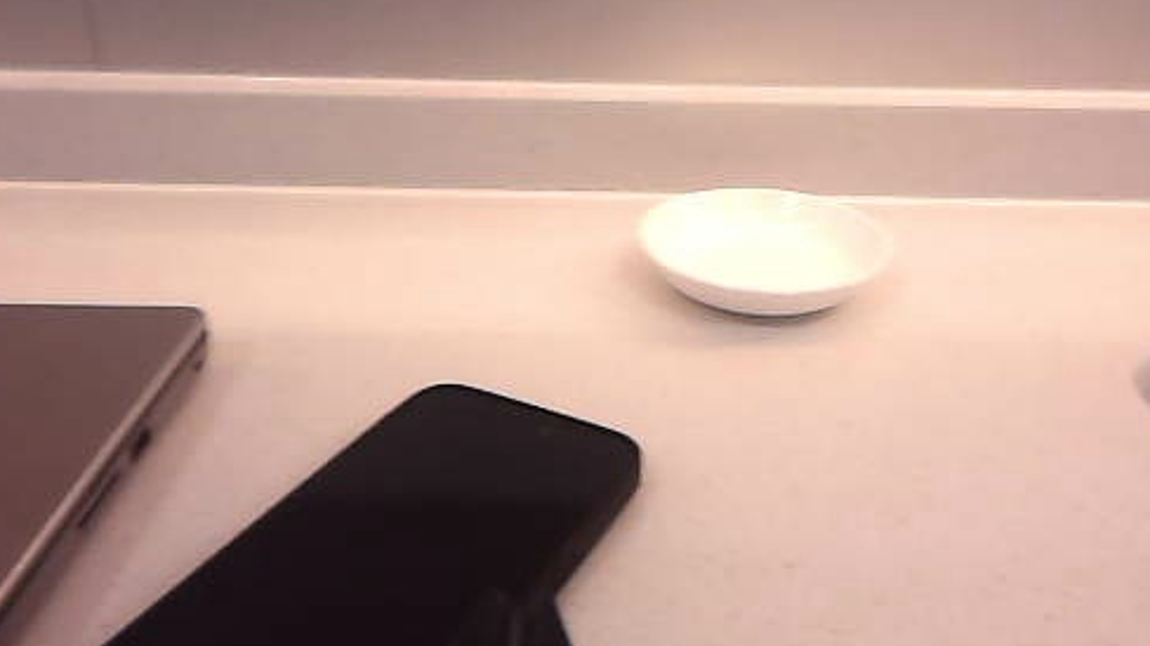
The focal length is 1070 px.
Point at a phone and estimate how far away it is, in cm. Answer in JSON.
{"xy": [331, 604], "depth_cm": 25.9}
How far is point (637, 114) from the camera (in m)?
0.519
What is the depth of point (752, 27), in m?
0.521
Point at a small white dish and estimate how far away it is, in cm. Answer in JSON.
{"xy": [767, 251], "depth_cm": 46.6}
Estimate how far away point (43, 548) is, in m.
0.260
